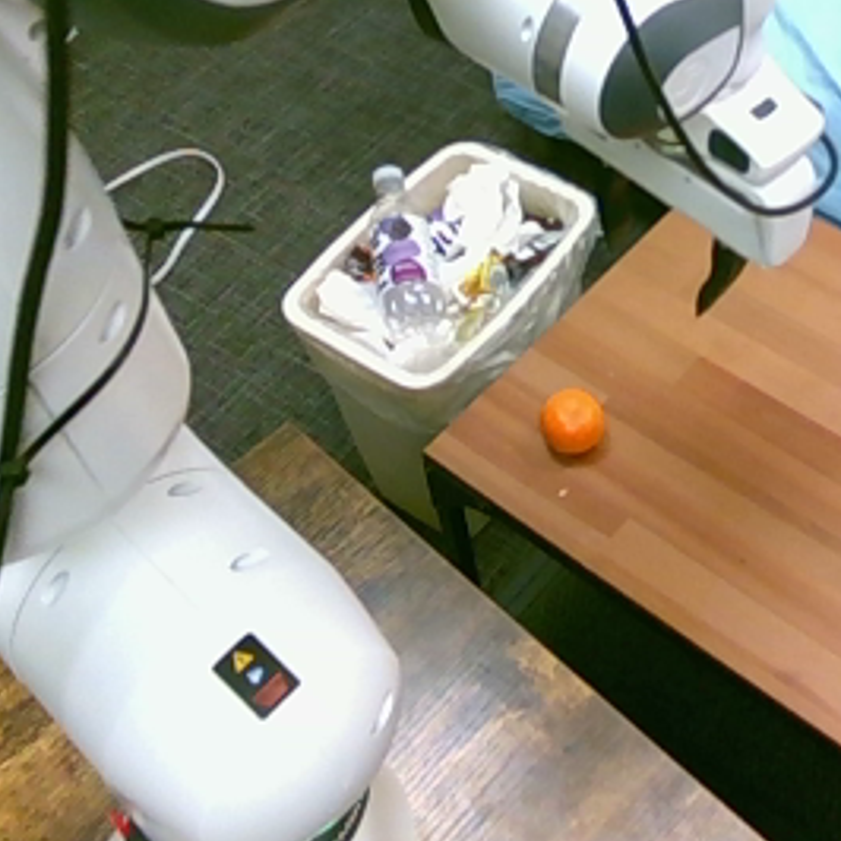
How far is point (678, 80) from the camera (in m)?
0.683
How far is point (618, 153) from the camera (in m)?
0.888
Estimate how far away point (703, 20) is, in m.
0.677
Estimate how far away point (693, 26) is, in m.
0.672
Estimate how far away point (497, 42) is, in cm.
70.4
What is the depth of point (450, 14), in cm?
71.4
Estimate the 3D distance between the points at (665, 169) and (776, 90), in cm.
10.1
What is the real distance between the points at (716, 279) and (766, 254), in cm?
7.7
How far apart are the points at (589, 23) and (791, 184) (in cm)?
19.8
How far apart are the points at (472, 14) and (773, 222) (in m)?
0.234
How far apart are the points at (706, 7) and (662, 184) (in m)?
0.208
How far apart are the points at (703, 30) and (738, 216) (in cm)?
18.3
